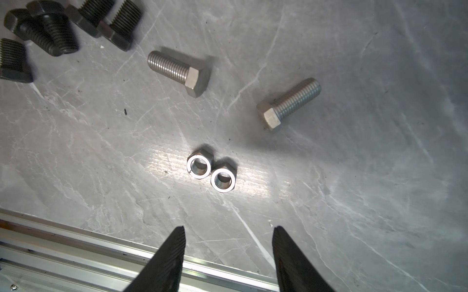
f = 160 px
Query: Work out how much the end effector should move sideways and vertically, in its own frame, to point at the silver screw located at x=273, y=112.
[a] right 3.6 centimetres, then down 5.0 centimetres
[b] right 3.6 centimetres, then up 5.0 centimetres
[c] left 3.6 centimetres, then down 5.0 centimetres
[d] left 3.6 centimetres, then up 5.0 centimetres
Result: b
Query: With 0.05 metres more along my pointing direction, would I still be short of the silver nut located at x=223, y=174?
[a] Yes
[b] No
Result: a
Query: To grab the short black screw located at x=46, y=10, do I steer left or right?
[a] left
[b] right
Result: a
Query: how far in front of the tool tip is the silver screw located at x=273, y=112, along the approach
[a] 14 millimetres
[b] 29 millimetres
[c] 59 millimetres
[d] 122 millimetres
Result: c
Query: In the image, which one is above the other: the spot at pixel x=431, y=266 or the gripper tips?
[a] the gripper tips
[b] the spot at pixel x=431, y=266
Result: a
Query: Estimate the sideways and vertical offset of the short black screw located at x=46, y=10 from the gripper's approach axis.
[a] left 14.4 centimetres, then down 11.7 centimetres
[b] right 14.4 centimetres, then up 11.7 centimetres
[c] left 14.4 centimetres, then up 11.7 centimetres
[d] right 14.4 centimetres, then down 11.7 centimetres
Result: c
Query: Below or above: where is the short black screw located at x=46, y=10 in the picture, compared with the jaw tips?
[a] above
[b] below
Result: a
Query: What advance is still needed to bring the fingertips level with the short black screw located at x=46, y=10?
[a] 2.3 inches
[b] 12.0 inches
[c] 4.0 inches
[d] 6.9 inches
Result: c
